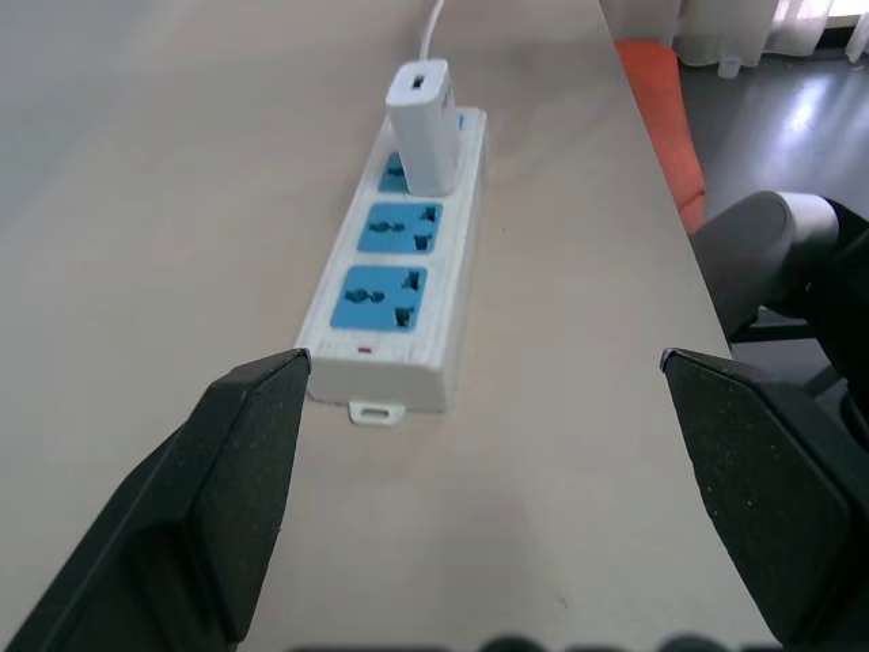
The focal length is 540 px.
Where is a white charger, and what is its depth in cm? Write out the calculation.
Position in the image: (421, 102)
Opposite edges: (412, 61), (439, 196)
Span in the image = √((439 - 412)² + (196 - 61)²) = 138 px
Physical span ≈ 5.8 cm
Depth = focal length · physical span / span in the image = 540 · 5.8 / 138 = 22.7 cm
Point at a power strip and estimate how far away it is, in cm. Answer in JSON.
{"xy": [382, 332], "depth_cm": 20.0}
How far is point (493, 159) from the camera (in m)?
0.304
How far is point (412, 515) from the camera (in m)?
0.182
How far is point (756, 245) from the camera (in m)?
0.403
